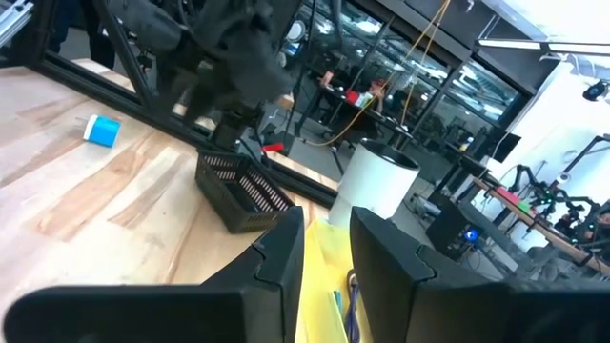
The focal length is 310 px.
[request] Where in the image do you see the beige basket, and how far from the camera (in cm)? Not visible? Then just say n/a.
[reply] n/a
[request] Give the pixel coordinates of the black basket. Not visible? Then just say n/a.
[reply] (243, 191)
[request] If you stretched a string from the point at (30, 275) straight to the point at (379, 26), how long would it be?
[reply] approximately 433.1 cm
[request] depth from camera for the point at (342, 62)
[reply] approximately 407.8 cm
